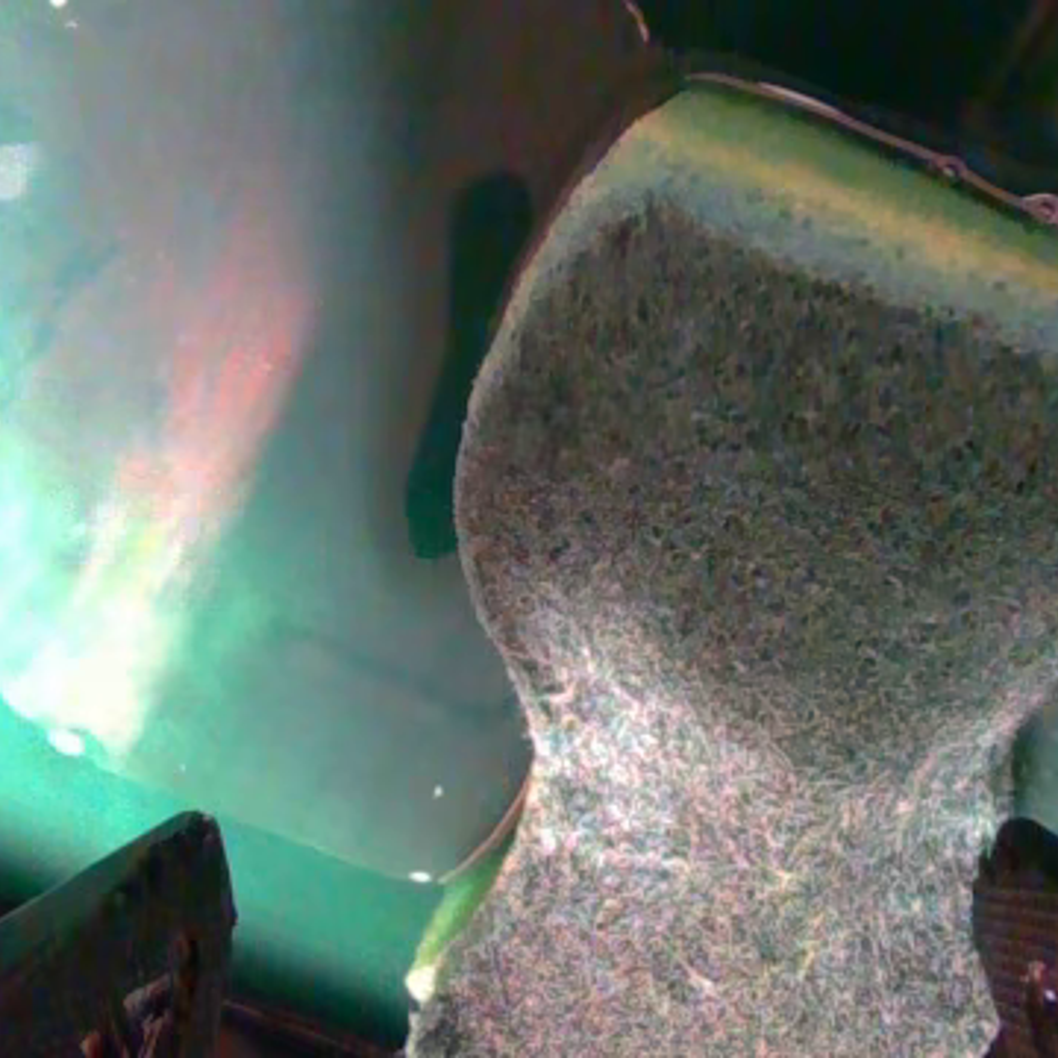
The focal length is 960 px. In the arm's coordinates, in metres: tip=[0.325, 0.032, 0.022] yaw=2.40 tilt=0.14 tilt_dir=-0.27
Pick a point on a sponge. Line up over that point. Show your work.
Sponge: pixel (886, 454)
Spot straight below the gripper: (598, 838)
Error right in the image: about 0.021 m
Error up in the image: about 0.049 m
Image right, in the arm's axes = (cos(yaw), sin(yaw)) = (cos(2.40), sin(2.40)) = (-0.737, 0.675)
Image up, in the arm's axes = (-sin(yaw), cos(yaw)) = (-0.675, -0.737)
Move = error right * image right + error up * image up = 0.021 * (-0.737, 0.675) + 0.049 * (-0.675, -0.737) = (-0.049, -0.022) m
New position = tip + move = (0.325, 0.032) + (-0.049, -0.022) = (0.276, 0.010) m
Distance to move = sqrt((-0.049)^2 + (-0.022)^2) = 0.054 m
Lined up before the move (within 0.02 m)? 0.054 >= 0.02, so no
